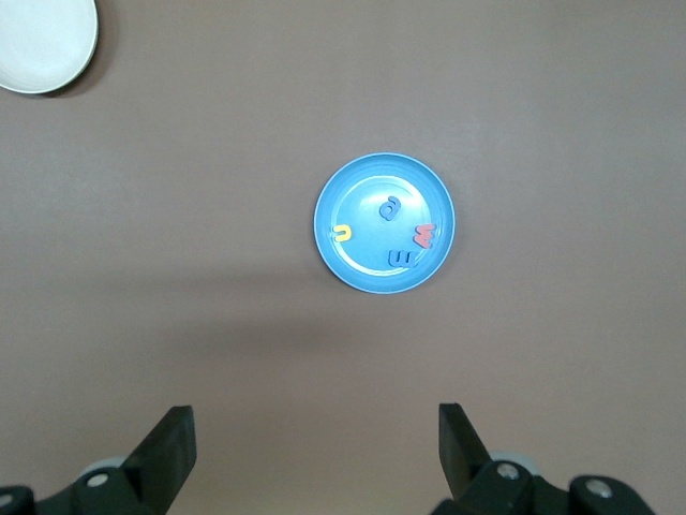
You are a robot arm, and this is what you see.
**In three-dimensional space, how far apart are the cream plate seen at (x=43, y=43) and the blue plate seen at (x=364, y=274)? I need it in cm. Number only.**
56

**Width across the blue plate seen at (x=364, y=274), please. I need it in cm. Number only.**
20

